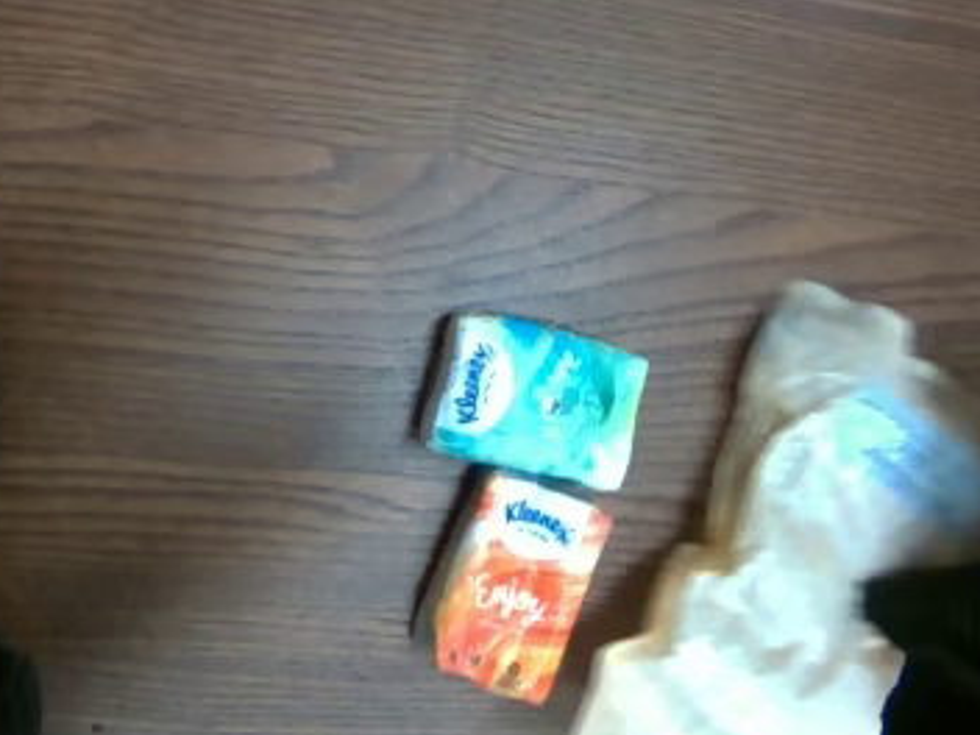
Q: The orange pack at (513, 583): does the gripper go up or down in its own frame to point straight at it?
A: down
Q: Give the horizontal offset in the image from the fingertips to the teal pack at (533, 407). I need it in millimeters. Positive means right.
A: 29
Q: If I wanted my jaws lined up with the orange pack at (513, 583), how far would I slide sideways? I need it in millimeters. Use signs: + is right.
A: 22
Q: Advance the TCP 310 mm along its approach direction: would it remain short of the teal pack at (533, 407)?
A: no
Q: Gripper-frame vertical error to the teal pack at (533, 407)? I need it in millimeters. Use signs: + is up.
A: -85
